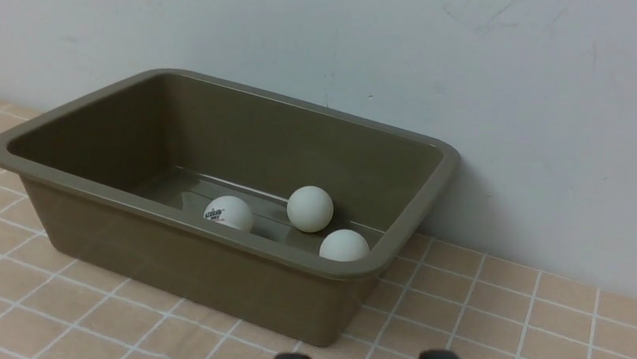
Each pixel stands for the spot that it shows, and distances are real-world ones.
Q1. Say how far pixel (532, 160) is from pixel (221, 58). Roughly is fine.
A1. It's about 30cm.

Q2. Say which is more distant from the camera: pixel (315, 290) or pixel (32, 54).
A2. Pixel (32, 54), I'd say.

Q3. what is distance of pixel (497, 169) to the camera
Roughly is fine.
A3. It's 59cm away.

